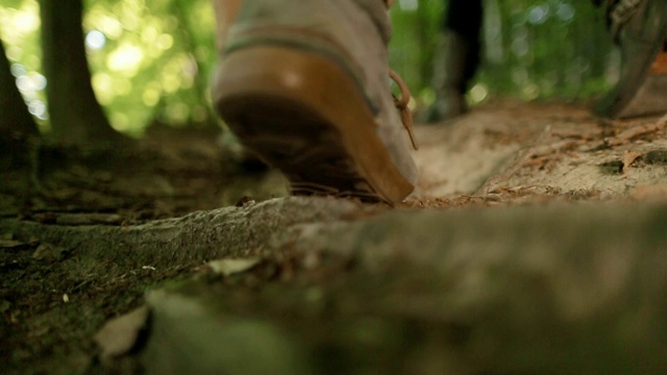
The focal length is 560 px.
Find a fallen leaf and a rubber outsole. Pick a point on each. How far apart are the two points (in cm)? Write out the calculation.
Fallen leaf: at (121, 333), depth ≈ 34.4 cm
Rubber outsole: at (307, 123), depth ≈ 35.2 cm
Difference in the image plane ≈ 17.4 cm
Depth difference = 35.2 - 34.4 = 0.8 cm
Total distance = sqrt(difference in the image plane^2 + depth difference^2) = sqrt(17.4^2 + 0.8^2) = 17.4 cm
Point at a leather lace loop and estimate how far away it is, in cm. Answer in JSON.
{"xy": [404, 107], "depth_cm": 48.0}
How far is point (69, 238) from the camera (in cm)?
52.7
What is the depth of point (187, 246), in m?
0.43
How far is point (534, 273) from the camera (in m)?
0.28
